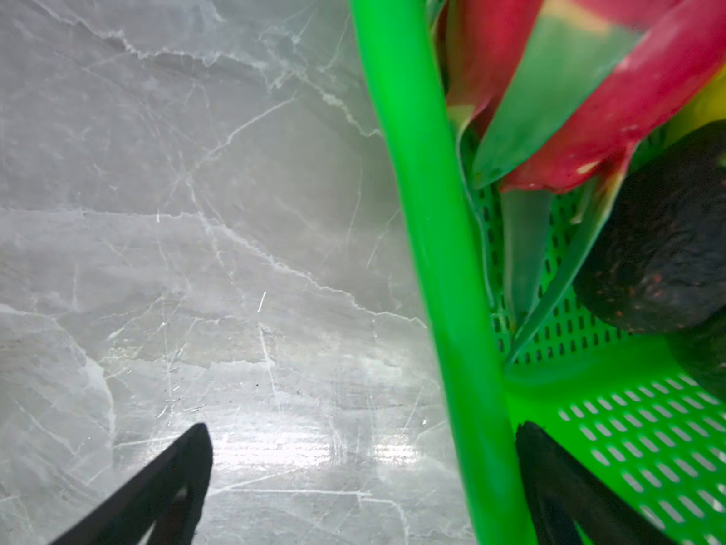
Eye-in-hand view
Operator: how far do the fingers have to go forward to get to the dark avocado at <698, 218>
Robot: About 46 mm.
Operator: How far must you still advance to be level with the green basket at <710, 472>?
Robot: The green basket at <710, 472>: 14 mm.
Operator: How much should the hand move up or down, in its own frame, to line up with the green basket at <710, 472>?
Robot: 43 mm down relative to the gripper axis.
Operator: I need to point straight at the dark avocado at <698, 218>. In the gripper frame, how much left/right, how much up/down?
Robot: It's 127 mm right and 50 mm up in the gripper's frame.
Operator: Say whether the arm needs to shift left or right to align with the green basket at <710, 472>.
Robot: The green basket at <710, 472>? right.
